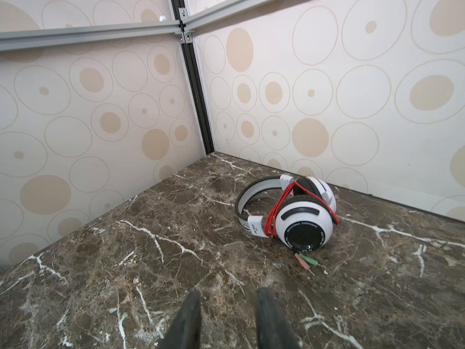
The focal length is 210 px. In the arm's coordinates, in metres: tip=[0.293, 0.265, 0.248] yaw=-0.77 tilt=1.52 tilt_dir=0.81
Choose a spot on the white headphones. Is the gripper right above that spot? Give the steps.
White headphones: at (307, 219)
Going straight down, the gripper lands: below the picture
Error right in the picture ≈ 0.112 m
Error up in the picture ≈ 0.208 m
Picture right, in the arm's axes = (cos(yaw), sin(yaw)) = (cos(-0.77), sin(-0.77)) = (0.718, -0.696)
Picture up, in the arm's axes = (-sin(yaw), cos(yaw)) = (0.696, 0.718)
Move = error right × picture right + error up × picture up = 0.112 × (0.718, -0.696) + 0.208 × (0.696, 0.718) = (0.225, 0.071) m
Target = tip + move = (0.293, 0.265) + (0.225, 0.071) = (0.518, 0.336) m
Distance to move = √(0.225² + 0.071²) = 0.236 m
Lined up (within 0.02 m)? 0.236 ≥ 0.02, so no
